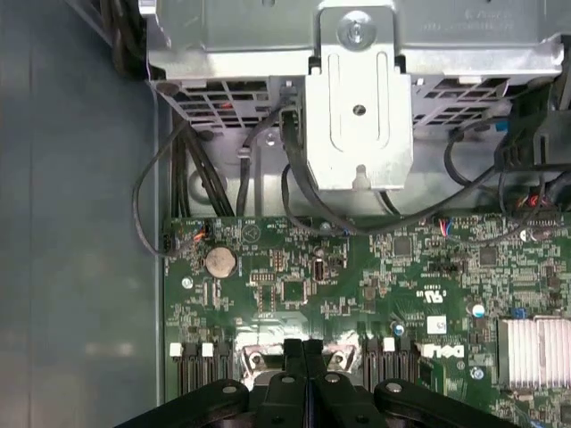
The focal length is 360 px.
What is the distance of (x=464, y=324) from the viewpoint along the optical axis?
0.237m

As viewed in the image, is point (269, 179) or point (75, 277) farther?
point (269, 179)

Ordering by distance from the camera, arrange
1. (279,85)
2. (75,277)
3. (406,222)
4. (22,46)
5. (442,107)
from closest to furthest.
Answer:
1. (22,46)
2. (75,277)
3. (279,85)
4. (442,107)
5. (406,222)

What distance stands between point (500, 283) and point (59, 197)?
0.260m

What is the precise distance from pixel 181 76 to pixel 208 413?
14.0 cm

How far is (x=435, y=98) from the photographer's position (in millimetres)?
195

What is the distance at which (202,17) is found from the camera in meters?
0.162

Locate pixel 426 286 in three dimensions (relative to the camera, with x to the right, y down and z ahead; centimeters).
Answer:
(9.7, 4.6, 23.8)

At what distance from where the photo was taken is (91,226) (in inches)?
6.21

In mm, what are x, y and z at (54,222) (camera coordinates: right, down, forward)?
(-85, 2, 130)

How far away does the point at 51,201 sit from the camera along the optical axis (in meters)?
0.129

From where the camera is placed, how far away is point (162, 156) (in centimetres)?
24.4

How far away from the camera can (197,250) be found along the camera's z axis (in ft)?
0.793

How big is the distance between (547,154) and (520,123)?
0.081ft

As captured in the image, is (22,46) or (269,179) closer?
(22,46)

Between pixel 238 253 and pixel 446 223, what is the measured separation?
0.445ft

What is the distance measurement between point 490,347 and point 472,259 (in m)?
0.061

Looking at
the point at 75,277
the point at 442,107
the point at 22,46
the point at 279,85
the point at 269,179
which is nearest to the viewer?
the point at 22,46

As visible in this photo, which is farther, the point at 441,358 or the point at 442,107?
the point at 441,358

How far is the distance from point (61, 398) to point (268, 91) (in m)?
0.162

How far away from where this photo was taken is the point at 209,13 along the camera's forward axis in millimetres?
162

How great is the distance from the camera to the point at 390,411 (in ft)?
0.341

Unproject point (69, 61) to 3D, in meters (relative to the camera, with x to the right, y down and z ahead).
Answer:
(-0.087, -0.064, 0.143)
